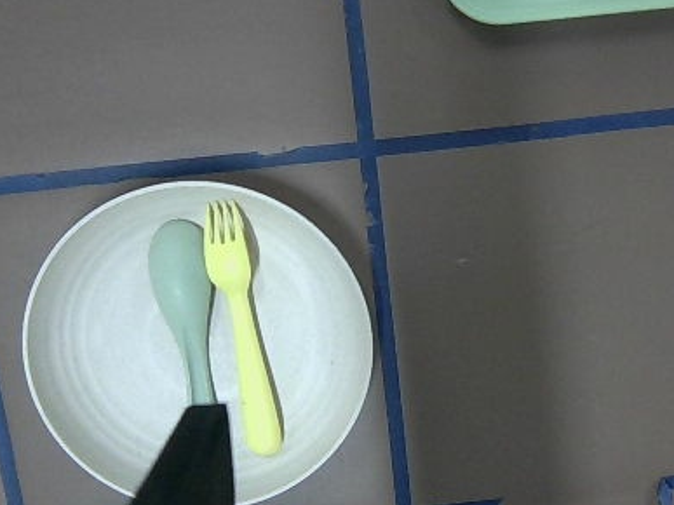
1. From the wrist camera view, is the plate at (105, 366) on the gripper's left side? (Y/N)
Y
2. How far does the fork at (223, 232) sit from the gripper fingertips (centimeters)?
33.2 cm
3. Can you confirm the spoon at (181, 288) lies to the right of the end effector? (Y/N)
N
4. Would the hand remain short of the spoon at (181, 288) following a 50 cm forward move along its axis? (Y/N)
N
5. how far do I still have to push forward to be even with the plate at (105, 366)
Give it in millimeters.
306 mm
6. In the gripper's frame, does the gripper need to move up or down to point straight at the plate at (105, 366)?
down
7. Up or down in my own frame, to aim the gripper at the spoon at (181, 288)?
down
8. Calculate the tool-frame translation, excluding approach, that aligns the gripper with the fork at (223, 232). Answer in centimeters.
12.8 cm to the left, then 2.9 cm down
